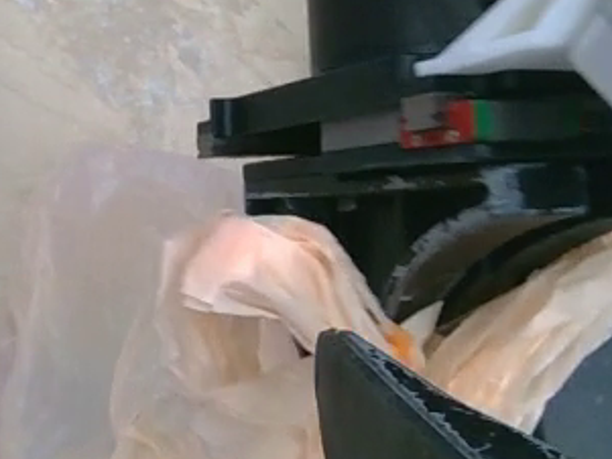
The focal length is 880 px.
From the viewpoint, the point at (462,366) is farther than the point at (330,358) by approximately 2.7 inches.
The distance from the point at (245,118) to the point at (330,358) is 3.9 inches.
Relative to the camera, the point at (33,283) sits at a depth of 13.5 inches.
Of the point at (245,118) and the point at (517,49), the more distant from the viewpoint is the point at (245,118).
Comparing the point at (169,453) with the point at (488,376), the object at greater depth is the point at (169,453).
